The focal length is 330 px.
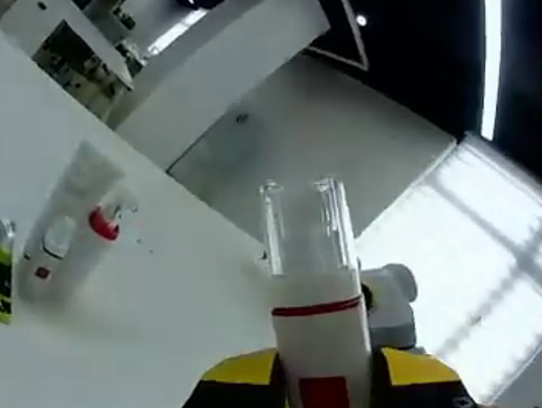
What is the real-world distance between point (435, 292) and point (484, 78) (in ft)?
5.291

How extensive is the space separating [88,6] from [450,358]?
447.7 cm

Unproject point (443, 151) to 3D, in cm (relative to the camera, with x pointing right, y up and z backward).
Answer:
(154.1, 48.6, -260.0)

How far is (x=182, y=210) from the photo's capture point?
108.2 cm

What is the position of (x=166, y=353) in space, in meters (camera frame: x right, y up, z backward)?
(-0.165, -0.219, -0.431)

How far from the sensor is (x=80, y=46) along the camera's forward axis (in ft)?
7.932

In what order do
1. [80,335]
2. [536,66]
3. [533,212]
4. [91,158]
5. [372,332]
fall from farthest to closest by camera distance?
[533,212], [536,66], [80,335], [91,158], [372,332]

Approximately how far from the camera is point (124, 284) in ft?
1.592

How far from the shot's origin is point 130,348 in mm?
377

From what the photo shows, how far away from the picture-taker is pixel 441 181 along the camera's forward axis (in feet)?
8.287

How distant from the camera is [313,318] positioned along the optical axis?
0.315ft

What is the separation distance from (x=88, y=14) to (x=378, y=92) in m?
3.216

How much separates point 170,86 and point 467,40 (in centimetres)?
246.3

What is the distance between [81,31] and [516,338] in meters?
3.921

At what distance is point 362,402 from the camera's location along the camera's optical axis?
91mm

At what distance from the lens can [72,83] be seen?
2910 millimetres

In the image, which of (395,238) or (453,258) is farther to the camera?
(395,238)

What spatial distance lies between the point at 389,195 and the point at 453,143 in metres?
0.811

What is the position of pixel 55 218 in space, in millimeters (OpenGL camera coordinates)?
(-228, -15, -285)

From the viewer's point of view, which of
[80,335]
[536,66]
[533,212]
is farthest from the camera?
[533,212]

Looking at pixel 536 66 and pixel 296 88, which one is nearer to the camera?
pixel 536 66

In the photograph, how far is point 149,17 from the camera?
5013mm

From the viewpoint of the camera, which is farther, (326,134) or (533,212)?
(326,134)
